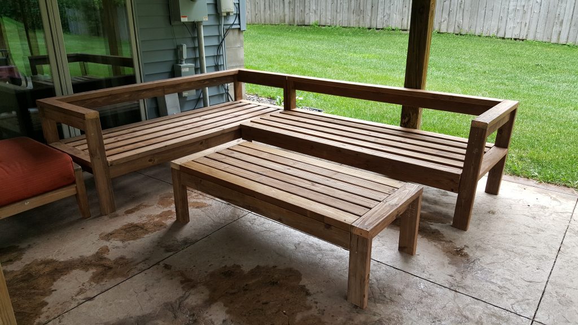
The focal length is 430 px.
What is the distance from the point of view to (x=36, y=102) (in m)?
3.23

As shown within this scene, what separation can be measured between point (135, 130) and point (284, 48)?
19.9 feet

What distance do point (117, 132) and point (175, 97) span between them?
1.33m

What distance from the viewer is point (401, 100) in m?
3.46

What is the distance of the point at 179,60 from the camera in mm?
4785

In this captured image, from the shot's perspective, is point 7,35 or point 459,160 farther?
point 7,35

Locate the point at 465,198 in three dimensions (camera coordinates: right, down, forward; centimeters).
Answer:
(110, 22, 271)

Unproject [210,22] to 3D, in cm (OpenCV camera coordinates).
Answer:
(-91, -163, 504)

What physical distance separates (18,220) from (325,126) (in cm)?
238

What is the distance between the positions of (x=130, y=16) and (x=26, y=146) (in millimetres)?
1924

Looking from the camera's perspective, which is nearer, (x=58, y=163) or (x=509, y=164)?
(x=58, y=163)

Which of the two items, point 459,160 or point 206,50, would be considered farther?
point 206,50

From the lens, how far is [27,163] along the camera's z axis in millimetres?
2676

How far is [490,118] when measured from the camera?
2664 mm

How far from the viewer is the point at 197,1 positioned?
181 inches

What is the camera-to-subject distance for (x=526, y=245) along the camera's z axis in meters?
2.62

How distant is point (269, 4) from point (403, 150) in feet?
28.0

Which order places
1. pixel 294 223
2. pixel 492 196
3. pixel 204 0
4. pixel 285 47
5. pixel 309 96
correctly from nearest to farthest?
1. pixel 294 223
2. pixel 492 196
3. pixel 204 0
4. pixel 309 96
5. pixel 285 47

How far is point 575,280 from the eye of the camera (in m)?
2.29

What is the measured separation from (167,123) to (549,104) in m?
4.71

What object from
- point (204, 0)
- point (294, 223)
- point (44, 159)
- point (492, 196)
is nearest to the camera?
point (294, 223)

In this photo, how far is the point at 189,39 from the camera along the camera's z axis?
486cm

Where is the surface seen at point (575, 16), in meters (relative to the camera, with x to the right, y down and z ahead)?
(4.46, -2.28, 6.76)
